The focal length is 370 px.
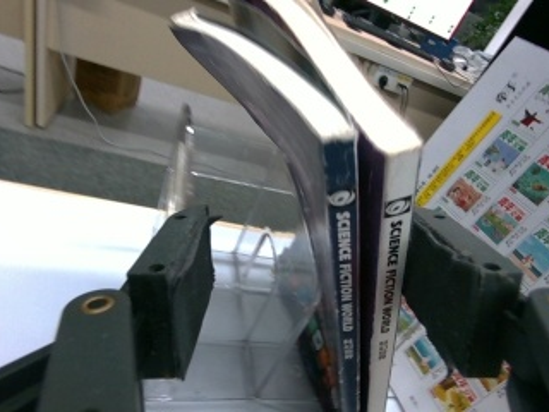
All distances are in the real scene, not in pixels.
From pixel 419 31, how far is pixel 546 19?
0.651 m

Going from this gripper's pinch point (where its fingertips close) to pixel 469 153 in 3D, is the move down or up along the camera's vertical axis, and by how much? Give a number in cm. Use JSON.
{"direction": "up", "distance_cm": 4.7}

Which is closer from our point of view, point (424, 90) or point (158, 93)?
point (424, 90)

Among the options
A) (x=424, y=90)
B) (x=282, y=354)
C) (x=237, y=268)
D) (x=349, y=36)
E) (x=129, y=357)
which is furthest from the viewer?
(x=424, y=90)

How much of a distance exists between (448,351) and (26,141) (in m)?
1.618

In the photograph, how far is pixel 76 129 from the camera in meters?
1.539

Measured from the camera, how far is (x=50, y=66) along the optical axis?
137.4cm

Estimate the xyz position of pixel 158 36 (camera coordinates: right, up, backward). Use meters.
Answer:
(-0.409, 0.597, -1.310)

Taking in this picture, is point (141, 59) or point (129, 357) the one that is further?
point (141, 59)

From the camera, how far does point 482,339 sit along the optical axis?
7.1cm

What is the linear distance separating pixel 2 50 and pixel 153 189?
3.779ft

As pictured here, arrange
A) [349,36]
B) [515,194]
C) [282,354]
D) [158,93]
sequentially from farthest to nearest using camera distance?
[158,93]
[349,36]
[282,354]
[515,194]

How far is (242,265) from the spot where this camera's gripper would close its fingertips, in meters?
0.253

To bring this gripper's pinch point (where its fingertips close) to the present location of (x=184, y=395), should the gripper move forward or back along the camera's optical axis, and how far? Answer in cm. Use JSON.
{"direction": "forward", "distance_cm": 13.4}

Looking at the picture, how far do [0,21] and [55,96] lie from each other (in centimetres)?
32.9

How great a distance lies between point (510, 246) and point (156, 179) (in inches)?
54.78

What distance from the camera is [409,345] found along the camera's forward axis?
0.980 feet

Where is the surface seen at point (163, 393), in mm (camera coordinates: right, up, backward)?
(-73, -123, -243)

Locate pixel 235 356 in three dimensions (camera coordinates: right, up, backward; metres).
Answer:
(-0.029, -0.114, -0.283)

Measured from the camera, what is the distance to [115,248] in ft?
1.053

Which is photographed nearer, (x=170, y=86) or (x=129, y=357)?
(x=129, y=357)

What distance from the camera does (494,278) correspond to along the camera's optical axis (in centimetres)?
6.7

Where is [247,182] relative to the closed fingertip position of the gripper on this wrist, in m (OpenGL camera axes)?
(-0.032, 0.027, -0.192)

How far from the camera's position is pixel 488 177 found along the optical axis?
10.62 inches

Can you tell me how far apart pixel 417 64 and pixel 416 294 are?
1625 millimetres

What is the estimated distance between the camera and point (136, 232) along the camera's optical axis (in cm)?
34.4

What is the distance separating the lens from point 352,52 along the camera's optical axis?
141.3 centimetres
